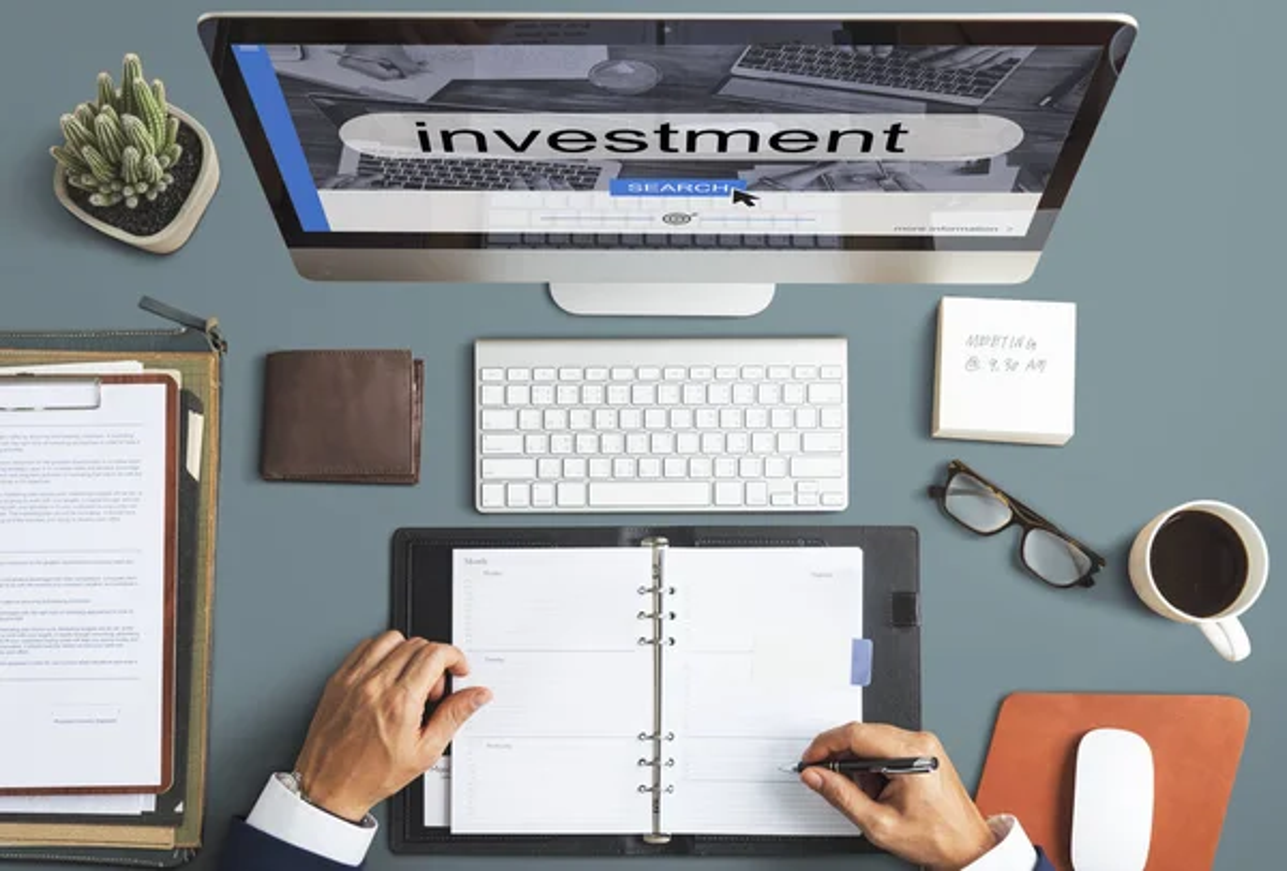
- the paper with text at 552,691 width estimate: 0.147 meters
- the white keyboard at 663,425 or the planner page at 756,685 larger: the white keyboard
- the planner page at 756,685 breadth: 0.149 meters
